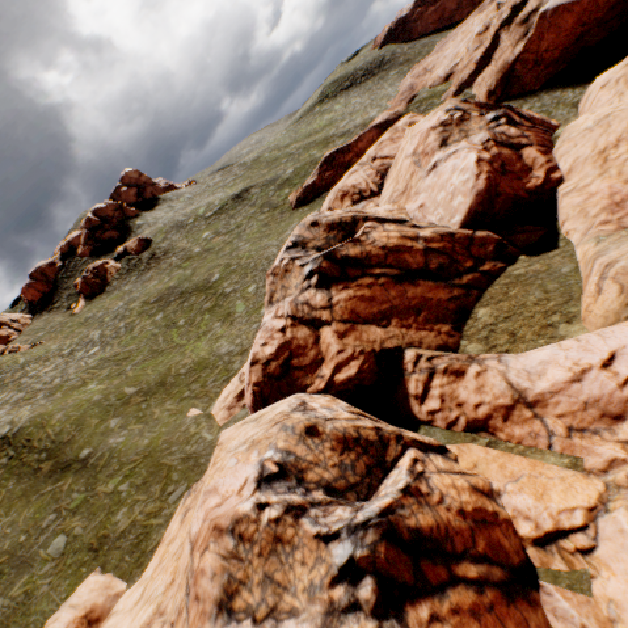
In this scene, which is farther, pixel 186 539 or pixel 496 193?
pixel 496 193

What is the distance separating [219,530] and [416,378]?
11.2 m

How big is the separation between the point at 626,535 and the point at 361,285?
15021 millimetres

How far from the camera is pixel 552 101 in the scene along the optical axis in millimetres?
37470

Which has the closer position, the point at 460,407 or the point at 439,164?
the point at 460,407

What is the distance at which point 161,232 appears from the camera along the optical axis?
6126 cm

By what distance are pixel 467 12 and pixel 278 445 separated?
87.4 meters

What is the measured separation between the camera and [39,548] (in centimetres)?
2318

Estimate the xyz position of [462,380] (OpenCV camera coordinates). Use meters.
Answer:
(6.45, 2.97, 18.31)

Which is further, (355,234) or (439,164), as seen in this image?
(439,164)

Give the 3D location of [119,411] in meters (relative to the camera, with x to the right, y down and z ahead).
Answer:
(-14.60, 7.34, 30.77)

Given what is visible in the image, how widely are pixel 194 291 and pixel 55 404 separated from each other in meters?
16.3

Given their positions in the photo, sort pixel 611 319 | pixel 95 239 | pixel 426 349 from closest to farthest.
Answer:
pixel 611 319
pixel 426 349
pixel 95 239

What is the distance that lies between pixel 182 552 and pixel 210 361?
17629 millimetres

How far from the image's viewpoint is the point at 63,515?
80.1ft

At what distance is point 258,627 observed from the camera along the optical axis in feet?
33.0

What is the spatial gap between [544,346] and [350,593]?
12.9 metres

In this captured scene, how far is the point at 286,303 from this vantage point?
23.7m

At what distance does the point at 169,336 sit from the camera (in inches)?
1526

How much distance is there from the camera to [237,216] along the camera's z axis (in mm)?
55503

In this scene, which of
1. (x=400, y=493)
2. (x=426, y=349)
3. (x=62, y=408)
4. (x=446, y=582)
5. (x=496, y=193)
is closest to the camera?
(x=446, y=582)

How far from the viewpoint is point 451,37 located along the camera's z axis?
62695 mm

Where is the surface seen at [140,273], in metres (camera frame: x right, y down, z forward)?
(-23.14, -5.28, 55.93)
